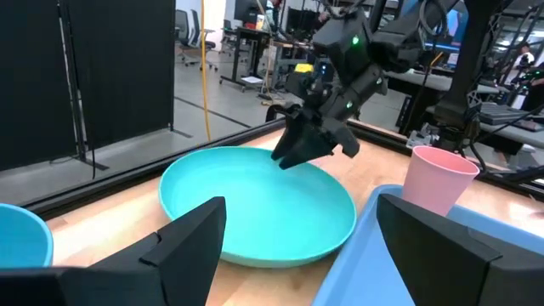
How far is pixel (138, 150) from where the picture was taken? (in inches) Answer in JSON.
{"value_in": 88.8}
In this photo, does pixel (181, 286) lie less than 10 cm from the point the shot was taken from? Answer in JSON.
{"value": true}
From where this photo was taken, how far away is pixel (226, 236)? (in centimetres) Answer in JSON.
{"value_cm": 31.8}
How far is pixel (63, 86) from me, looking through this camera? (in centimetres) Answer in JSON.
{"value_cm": 175.3}
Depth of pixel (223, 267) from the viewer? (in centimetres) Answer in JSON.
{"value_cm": 28.2}
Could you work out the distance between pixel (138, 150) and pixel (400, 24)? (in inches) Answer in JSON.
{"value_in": 89.2}
